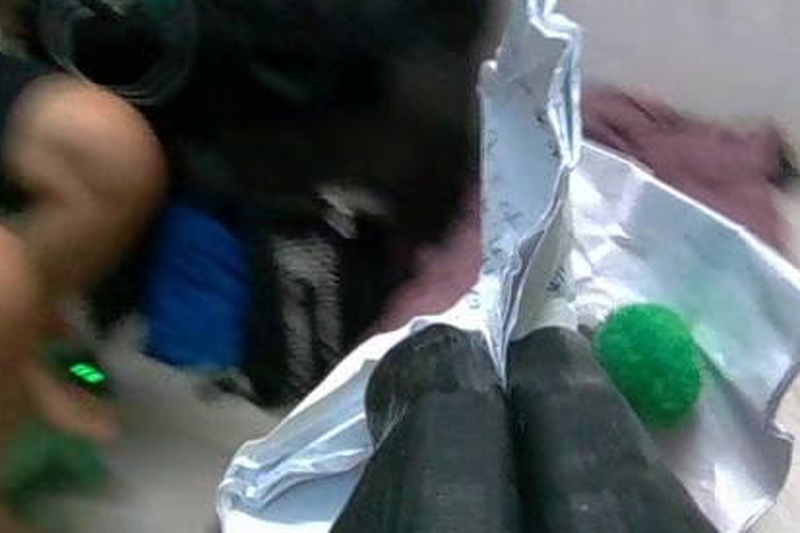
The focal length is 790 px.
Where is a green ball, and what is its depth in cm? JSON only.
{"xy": [644, 342], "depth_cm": 11.4}
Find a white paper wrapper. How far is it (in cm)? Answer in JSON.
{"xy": [587, 235], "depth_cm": 12.3}
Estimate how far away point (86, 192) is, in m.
0.909
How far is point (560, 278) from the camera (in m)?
0.113
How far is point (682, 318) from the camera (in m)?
0.118
